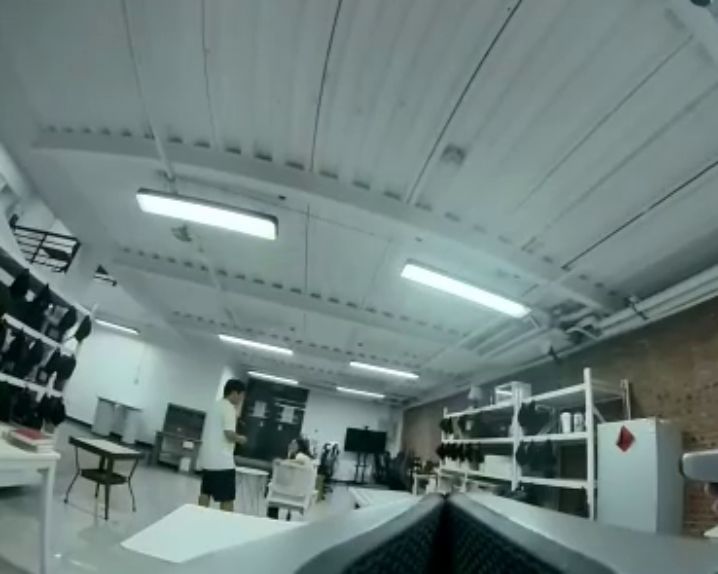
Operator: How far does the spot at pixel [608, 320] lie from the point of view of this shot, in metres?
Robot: 2.203
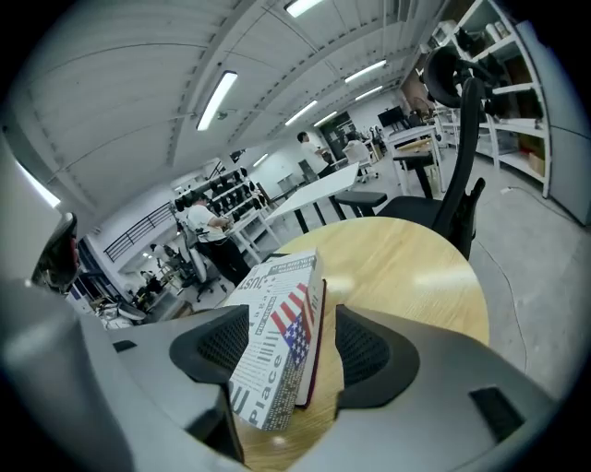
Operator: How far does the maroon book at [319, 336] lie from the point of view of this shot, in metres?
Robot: 0.194
